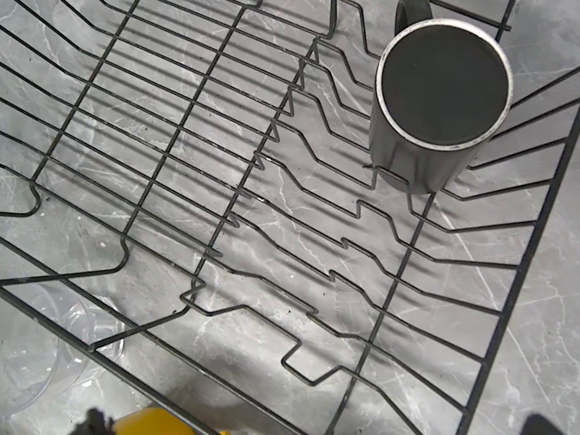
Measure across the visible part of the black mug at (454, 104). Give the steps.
Real span ~ 7.5 cm
Edges: (375, 80), (502, 120)
Apparent span = sqrt((502 - 375)**2 + (120 - 80)**2) = 133 px
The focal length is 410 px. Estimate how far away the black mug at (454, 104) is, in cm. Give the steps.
Distance from the camera = focal length * real span / apparent span = 410 * 7.5 / 133 = 23.1 cm
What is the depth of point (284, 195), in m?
0.370
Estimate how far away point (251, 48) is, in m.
0.408
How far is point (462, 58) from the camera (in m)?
0.245
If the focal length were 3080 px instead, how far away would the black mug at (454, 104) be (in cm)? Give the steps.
Distance from the camera = focal length * real span / apparent span = 3080 * 7.5 / 133 = 173.7 cm
